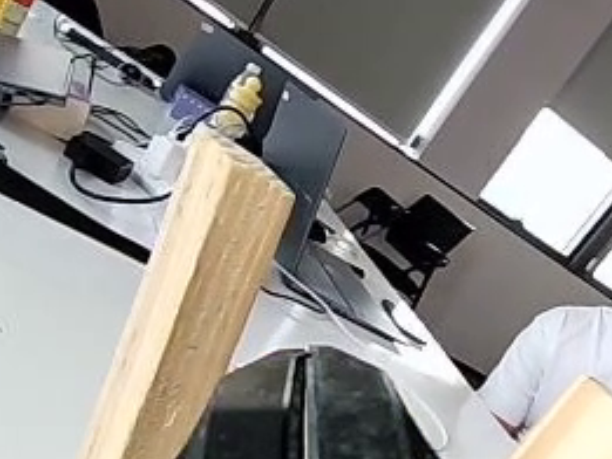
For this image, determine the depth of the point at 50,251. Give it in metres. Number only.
0.646
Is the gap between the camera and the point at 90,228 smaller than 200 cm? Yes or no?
Yes.
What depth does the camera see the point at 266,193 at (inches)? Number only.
5.7
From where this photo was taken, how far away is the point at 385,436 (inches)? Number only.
2.7
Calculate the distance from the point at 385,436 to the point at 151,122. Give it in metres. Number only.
1.450
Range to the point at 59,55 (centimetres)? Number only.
109.1
